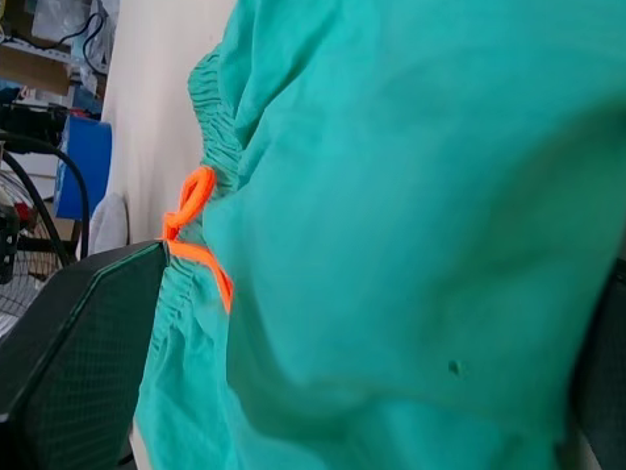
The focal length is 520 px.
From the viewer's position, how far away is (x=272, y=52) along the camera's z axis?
0.141 metres

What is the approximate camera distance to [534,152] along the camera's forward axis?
6.6 cm

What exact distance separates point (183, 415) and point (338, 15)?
0.145m

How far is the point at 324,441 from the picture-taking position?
0.086 metres

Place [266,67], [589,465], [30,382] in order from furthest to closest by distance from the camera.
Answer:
[266,67] → [589,465] → [30,382]

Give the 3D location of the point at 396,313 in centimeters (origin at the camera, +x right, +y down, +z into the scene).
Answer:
(1.2, 1.1, 7.5)

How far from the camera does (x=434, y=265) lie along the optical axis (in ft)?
0.233

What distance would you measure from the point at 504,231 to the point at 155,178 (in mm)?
334

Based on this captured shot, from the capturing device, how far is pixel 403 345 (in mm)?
76

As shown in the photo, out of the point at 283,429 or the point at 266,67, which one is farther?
the point at 266,67

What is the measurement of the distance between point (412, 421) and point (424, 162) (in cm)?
3.9

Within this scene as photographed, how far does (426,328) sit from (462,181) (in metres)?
0.022

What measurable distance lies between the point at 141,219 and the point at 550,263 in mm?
363

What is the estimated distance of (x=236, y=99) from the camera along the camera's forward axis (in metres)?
0.167

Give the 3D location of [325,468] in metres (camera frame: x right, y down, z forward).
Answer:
(0.002, 0.038, 0.084)

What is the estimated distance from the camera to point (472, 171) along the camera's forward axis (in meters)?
0.067

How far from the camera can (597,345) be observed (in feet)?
0.246

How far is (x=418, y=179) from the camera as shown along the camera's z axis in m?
0.070

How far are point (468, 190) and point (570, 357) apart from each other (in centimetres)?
3.1

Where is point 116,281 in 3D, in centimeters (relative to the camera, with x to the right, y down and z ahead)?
(-3.0, 0.7, 7.9)

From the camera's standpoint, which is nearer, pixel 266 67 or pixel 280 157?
pixel 280 157

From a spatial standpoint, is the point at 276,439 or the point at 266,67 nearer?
the point at 276,439

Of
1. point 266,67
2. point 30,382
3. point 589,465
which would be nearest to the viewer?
point 30,382
